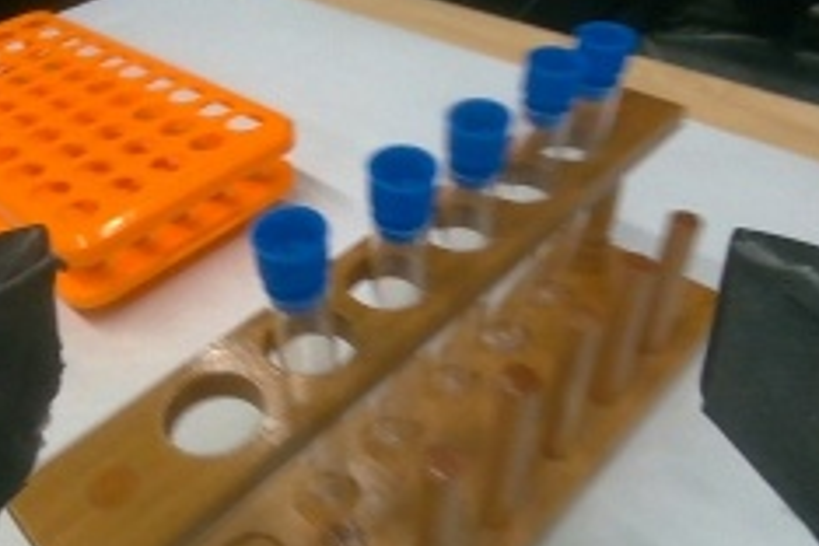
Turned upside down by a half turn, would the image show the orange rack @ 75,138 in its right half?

yes

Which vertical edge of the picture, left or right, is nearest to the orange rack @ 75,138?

left

